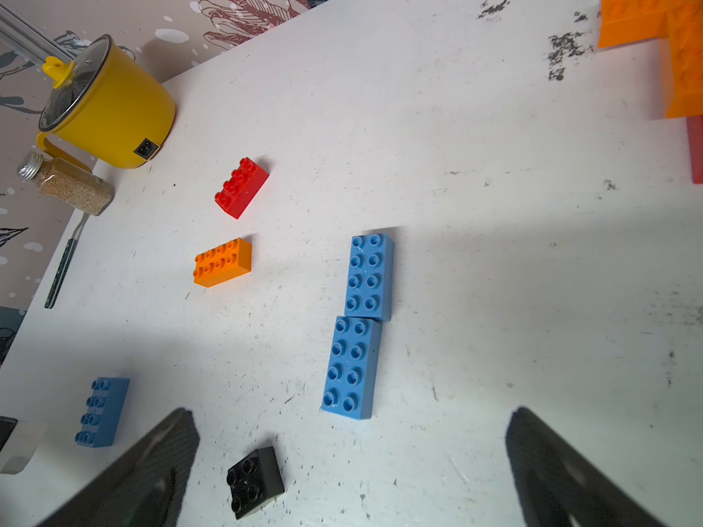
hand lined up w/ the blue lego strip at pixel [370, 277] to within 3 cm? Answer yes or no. No
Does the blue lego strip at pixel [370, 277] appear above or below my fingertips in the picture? The blue lego strip at pixel [370, 277] appears above the fingertips in the picture.
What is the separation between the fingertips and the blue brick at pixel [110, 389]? 37.9 cm in a straight line.
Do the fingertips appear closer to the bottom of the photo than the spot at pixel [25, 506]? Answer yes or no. No.
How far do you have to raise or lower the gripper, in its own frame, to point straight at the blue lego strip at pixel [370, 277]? Shift 4.3 cm down.
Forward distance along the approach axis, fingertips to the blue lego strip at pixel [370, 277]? About 14.5 cm.
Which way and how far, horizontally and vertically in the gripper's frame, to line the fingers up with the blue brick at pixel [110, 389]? It's 26.7 cm left and 20.1 cm down.
